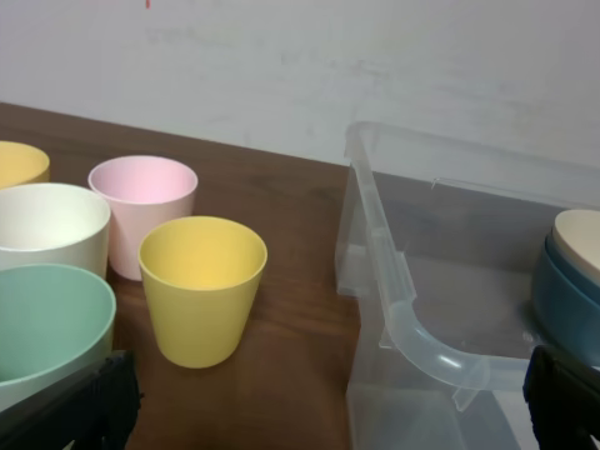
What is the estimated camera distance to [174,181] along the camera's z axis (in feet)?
1.14

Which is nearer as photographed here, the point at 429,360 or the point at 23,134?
the point at 429,360

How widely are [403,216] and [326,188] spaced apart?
16.5 cm

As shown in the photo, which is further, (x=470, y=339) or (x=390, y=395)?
(x=470, y=339)

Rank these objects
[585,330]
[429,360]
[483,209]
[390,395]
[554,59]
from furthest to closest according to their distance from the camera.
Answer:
[554,59] → [483,209] → [585,330] → [390,395] → [429,360]

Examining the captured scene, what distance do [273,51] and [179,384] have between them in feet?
1.41

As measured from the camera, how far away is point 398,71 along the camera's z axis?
541mm

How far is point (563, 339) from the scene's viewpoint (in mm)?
330

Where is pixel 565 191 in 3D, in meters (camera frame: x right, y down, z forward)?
(0.262, -0.033, 0.382)

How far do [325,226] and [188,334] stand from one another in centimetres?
24.2

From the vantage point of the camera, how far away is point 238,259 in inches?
11.36

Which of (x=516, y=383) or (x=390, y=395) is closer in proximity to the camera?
(x=516, y=383)

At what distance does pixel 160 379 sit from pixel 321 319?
132mm

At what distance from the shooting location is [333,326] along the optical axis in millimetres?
336

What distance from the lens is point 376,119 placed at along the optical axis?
0.58 m

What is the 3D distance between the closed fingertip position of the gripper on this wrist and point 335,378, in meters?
0.21

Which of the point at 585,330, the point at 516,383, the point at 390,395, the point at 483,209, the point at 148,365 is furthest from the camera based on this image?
the point at 483,209

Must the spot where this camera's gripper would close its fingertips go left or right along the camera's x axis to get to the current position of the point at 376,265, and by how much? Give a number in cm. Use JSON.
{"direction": "right", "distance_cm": 3.1}

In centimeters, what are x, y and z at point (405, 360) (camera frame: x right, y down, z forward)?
(4.5, 5.8, 17.1)

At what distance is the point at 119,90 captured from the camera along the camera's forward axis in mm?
576

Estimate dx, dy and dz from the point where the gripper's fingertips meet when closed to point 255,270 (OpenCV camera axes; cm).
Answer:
(-3.3, -0.4, 17.2)

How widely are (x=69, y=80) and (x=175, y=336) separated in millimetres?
477

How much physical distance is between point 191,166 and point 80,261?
0.957ft

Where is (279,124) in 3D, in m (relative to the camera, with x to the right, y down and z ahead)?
(-0.029, -0.145, 0.589)

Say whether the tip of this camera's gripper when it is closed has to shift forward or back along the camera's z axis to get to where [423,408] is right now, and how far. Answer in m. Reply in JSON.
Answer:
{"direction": "forward", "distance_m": 0.108}

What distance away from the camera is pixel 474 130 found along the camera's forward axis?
22.73 inches

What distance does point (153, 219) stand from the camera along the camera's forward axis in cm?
30.0
